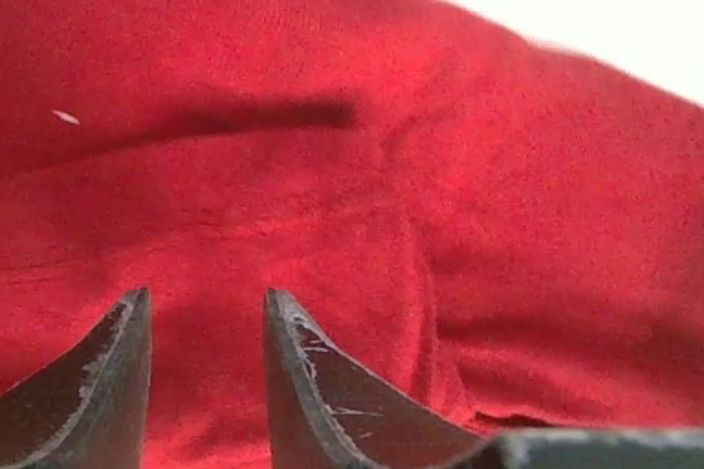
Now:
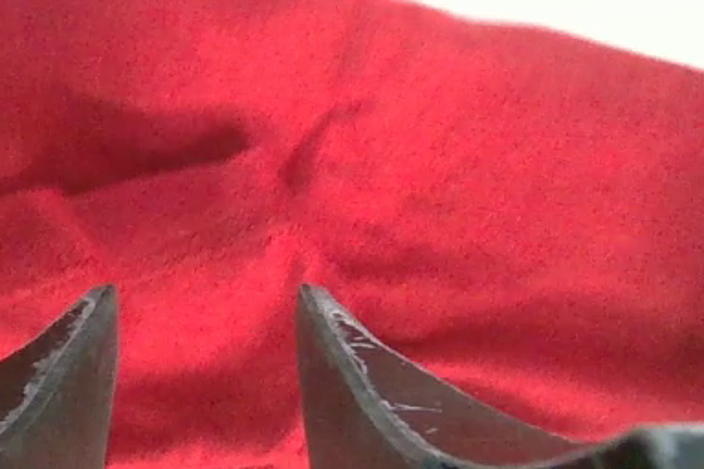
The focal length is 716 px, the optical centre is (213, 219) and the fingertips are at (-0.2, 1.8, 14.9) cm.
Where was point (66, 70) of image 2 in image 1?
[196, 50]
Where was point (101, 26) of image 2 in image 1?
[237, 9]
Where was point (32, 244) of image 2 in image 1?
[146, 201]
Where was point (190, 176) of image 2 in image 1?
[300, 149]
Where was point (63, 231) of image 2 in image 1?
[177, 189]
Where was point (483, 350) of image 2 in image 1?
[515, 337]
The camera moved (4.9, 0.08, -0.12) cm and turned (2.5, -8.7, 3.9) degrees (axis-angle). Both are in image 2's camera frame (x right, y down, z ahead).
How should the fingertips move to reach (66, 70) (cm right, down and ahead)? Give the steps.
In image 1: (196, 50)
Lens distortion: small
Without the rotation = (196, 50) rotated by (-2.5, 8.7, -3.9) degrees = (294, 80)
Parallax in x = 294 − 66 = 228 px
Pixels from centre = 294 − 213 = 81 px
Depth = (focal length × move right − pixels from centre × move ahead) / parallax = (716 × 4.9 − 81 × (-0.12)) / 228 = (3508.4 − (-9.72)) / 228 = 3518.12 / 228 = 15.4 cm
Right of the camera = (x − centre x) × depth / focal length = (66 − 213) × 15.4 / 716 = -3.2 cm
Down from the camera = (y − centre y) × depth / focal length = (70 − 219) × 15.4 / 716 = -3.2 cm
Offset = (right, down, depth) − fingertips = (-3.2, -3.2, 15.4) − (-0.2, 1.8, 14.9) = (-3.0, -5.0, 0.5) cm
Between the fingers? no
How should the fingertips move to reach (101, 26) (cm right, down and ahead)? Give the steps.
In image 1: (237, 9)
Lens distortion: small
Without the rotation = (237, 9) rotated by (-2.5, 8.7, -3.9) degrees = (333, 35)
Parallax in x = 333 − 101 = 232 px
Pixels from centre = 333 − 213 = 120 px
Depth = (focal length × move right − pixels from centre × move ahead) / parallax = (716 × 4.9 − 120 × (-0.12)) / 232 = (3508.4 − (-14.4)) / 232 = 3522.8 / 232 = 15.2 cm
Right of the camera = (x − centre x) × depth / focal length = (101 − 213) × 15.2 / 716 = -2.4 cm
Down from the camera = (y − centre y) × depth / focal length = (26 − 219) × 15.2 / 716 = -4.1 cm
Offset = (right, down, depth) − fingertips = (-2.4, -4.1, 15.2) − (-0.2, 1.8, 14.9) = (-2.2, -5.9, 0.3) cm
Between the fingers? no
